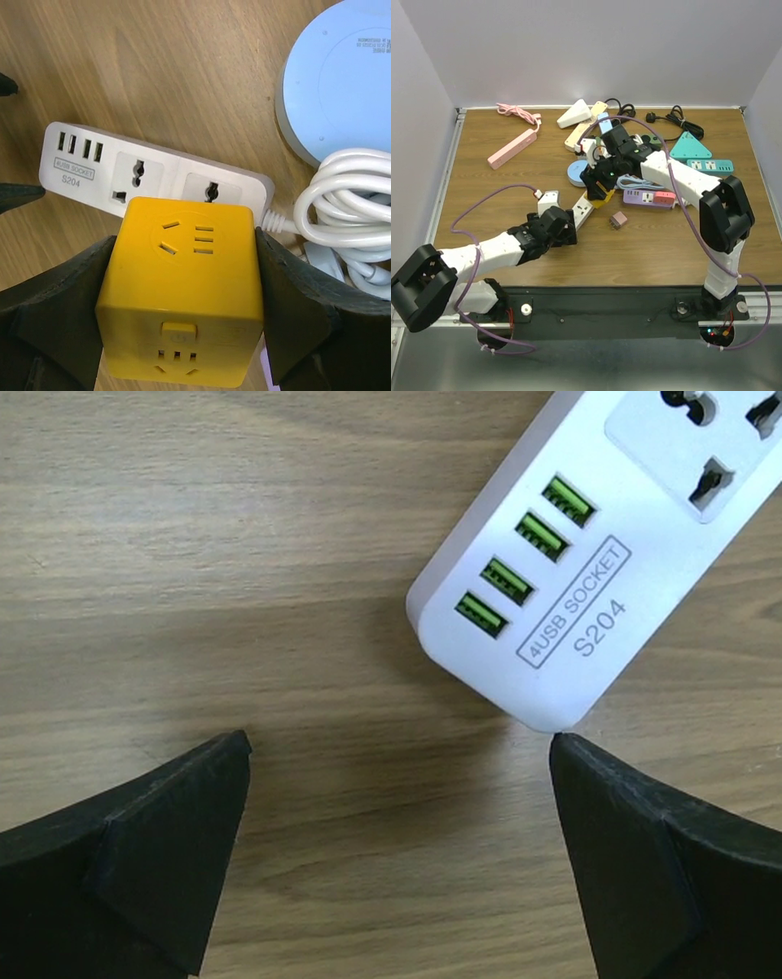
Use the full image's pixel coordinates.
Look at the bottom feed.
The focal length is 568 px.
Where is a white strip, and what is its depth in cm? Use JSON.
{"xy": [606, 531], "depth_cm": 12.7}
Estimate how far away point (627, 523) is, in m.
0.127
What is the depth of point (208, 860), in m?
0.124
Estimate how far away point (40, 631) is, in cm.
14.1
